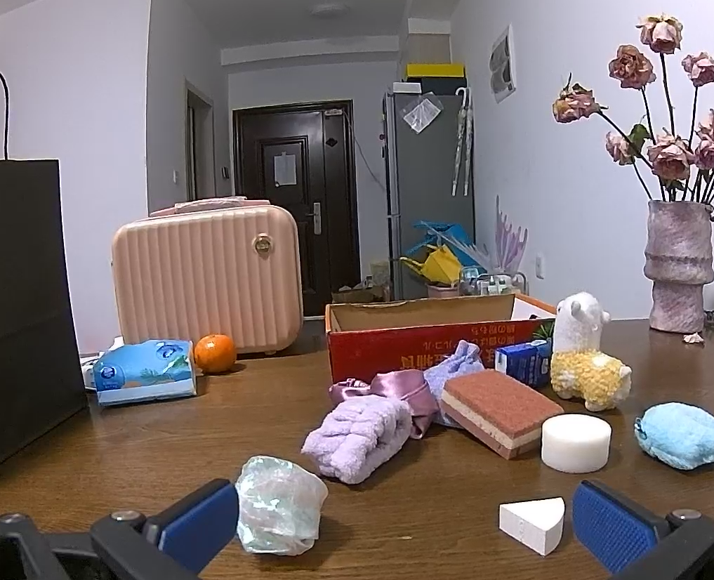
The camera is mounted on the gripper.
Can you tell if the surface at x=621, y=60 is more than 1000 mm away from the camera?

No

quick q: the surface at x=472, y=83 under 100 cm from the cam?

No

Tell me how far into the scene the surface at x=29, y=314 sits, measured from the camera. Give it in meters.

0.526 m

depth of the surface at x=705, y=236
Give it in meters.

0.777 m

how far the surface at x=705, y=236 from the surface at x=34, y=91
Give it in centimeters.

351.7 cm

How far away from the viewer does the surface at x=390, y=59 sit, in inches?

191.1 in

